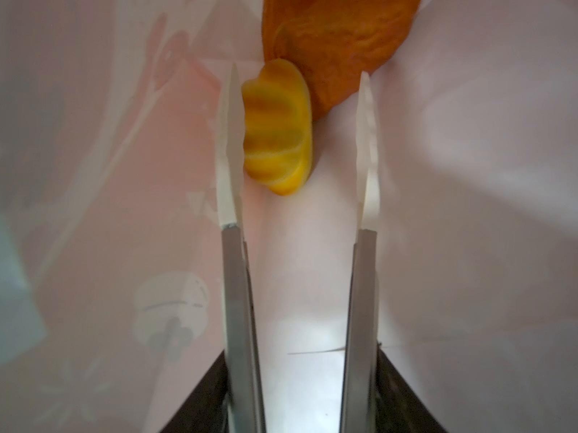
The darker turnover at <339, 33> is located 182 millimetres from the end effector's fingertips.
Measured along the approach axis, the fingertips are short of the yellow ridged bun at <277, 131> by 121 millimetres.
The side-to-side move that centers the gripper on the yellow ridged bun at <277, 131> is 16 millimetres left.
Measured in the wrist cam image, the yellow ridged bun at <277, 131>'s vertical distance from the end effector's aim line is 61 millimetres up.
